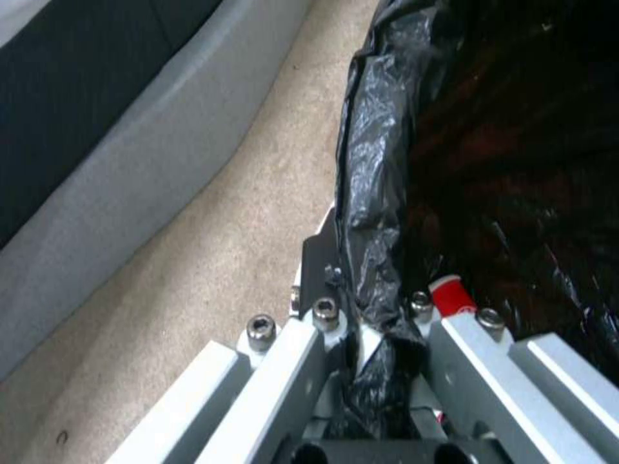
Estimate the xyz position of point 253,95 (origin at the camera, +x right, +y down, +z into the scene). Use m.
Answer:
(-0.116, -0.219, 0.658)

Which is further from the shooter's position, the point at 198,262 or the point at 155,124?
the point at 198,262

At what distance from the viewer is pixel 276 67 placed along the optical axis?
0.72 m

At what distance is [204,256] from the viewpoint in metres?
0.55

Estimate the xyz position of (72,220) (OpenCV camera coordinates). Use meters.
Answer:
(-0.338, -0.014, 0.443)

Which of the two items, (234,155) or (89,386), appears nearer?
(89,386)

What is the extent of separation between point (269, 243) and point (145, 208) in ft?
0.71

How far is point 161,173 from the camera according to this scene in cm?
52.3

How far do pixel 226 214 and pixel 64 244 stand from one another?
0.25m

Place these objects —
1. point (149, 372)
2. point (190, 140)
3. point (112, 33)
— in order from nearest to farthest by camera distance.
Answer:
point (112, 33) → point (149, 372) → point (190, 140)

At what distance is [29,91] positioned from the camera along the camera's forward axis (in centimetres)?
34.1

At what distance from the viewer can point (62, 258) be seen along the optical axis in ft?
1.51

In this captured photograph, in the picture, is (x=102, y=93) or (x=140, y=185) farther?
(x=140, y=185)

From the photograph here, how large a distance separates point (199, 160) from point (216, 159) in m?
0.04

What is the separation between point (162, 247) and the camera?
567mm

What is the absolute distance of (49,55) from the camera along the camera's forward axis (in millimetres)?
347

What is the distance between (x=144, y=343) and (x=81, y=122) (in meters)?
0.26

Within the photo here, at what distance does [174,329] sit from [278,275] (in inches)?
6.90

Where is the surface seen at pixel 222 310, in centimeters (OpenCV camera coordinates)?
(-13.8, 9.1, 49.8)

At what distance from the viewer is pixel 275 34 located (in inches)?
26.92

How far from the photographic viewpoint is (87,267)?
504 millimetres

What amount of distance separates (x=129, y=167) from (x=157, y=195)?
7.3 centimetres

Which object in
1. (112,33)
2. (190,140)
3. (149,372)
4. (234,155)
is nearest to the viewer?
(112,33)
